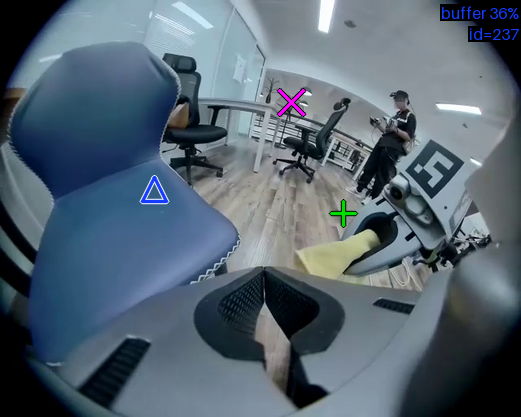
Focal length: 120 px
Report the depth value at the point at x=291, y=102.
roughly 2.52 meters
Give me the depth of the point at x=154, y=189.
roughly 0.20 meters
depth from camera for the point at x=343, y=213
roughly 1.13 meters
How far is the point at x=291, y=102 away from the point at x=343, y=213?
roughly 3.05 meters
